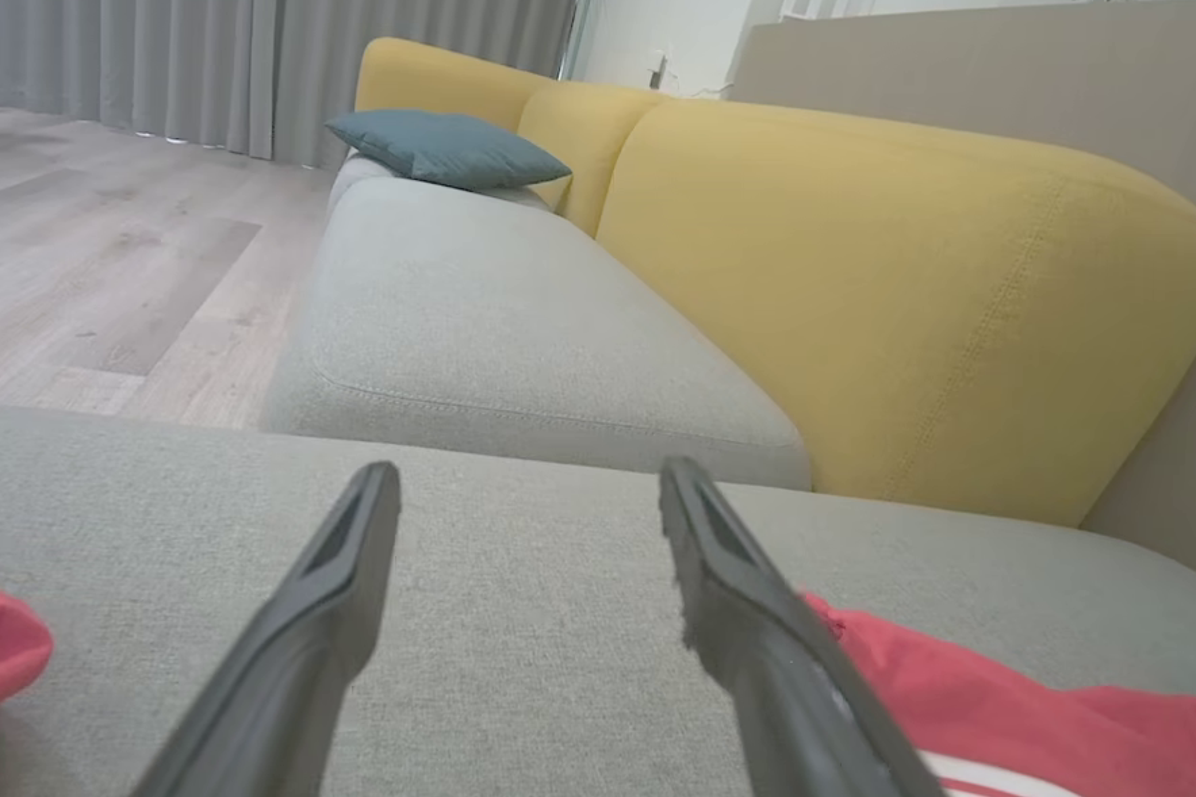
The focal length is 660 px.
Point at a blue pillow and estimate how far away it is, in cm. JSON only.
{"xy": [444, 148], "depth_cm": 156.9}
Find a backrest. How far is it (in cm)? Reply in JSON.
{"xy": [949, 280], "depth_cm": 62.8}
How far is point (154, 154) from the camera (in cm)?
277.4
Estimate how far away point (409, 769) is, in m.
0.219
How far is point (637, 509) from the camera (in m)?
0.418
